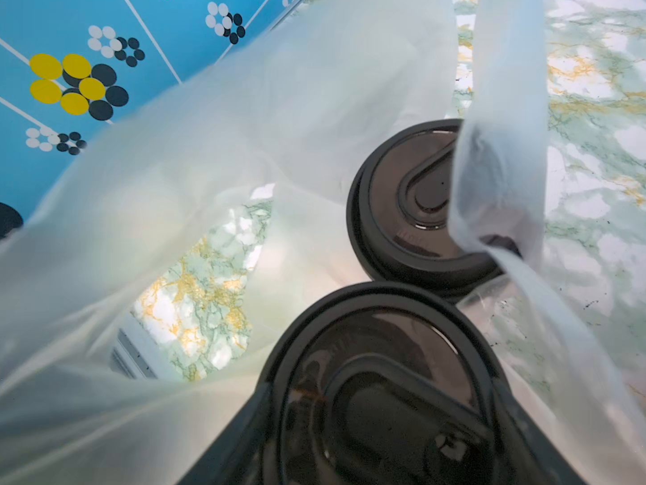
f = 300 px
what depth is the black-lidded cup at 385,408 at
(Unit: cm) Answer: Somewhere near 8.8 centimetres.
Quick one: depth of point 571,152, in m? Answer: About 0.289 metres.
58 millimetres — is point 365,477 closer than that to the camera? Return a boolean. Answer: False
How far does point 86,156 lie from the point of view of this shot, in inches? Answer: Roughly 15.5 inches from the viewpoint.
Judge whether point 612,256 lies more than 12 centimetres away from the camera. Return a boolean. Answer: True
